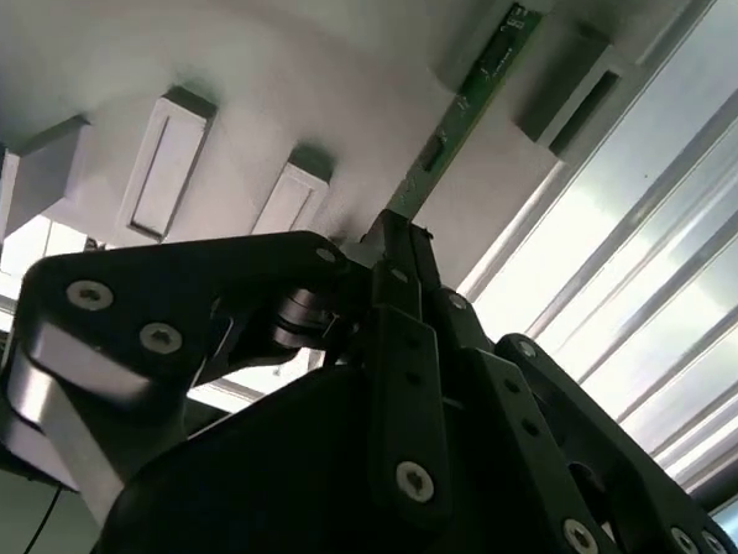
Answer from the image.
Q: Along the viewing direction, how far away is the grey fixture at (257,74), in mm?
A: 167 millimetres
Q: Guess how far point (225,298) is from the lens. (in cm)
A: 9.3 centimetres
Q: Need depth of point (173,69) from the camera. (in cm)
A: 16.6 centimetres
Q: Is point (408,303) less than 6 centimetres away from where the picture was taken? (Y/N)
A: N
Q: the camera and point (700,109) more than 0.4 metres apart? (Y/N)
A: N
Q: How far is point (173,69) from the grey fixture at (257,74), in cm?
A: 2.9 centimetres
